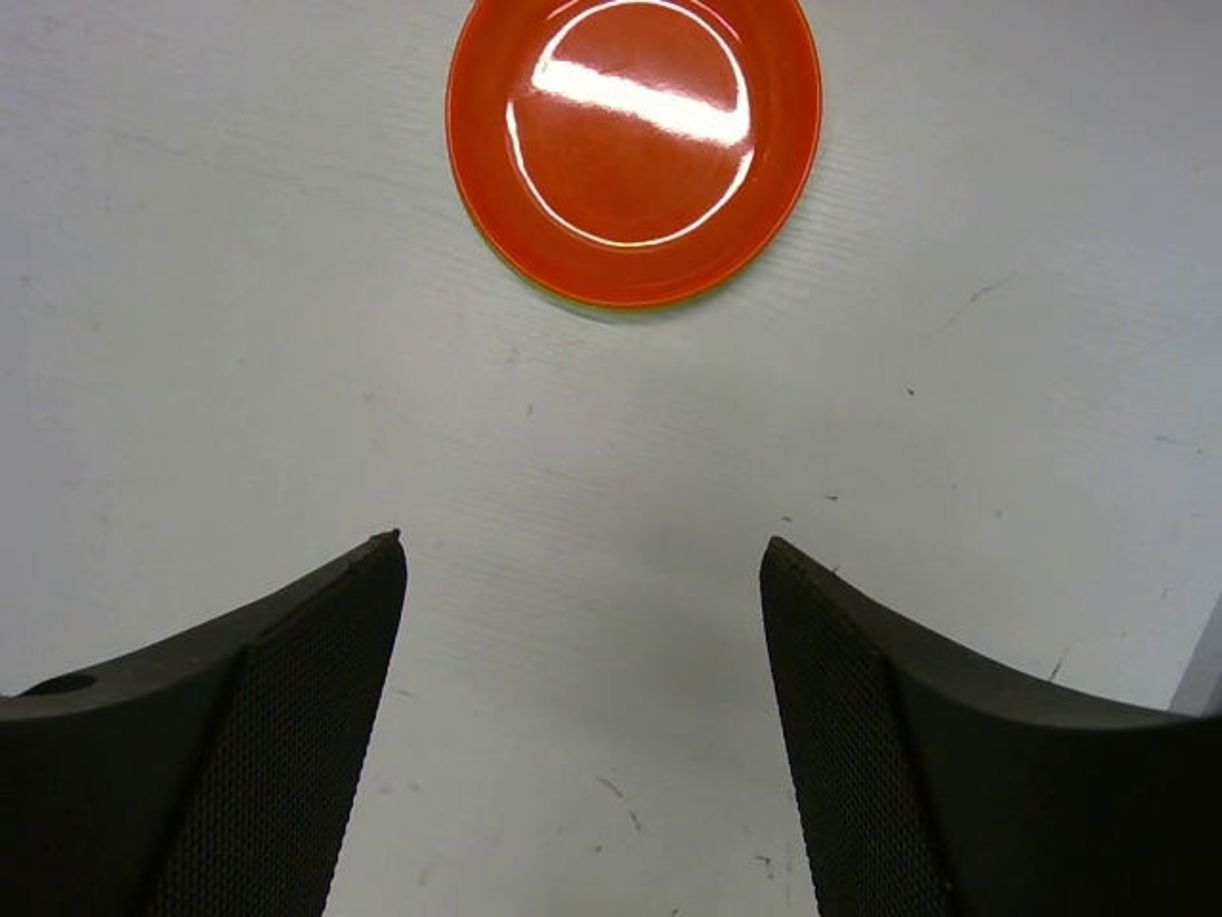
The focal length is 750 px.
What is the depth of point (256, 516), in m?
0.37
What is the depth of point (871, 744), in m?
0.09
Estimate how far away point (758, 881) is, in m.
0.38
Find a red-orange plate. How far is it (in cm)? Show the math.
Pixel: (634, 138)
Opposite edges: (451, 154), (812, 154)
Apparent span = 812 − 451 = 361 px
True span ≈ 15.0 cm
Depth = focal length × true span / apparent span = 750 × 15.0 / 361 = 31.2 cm
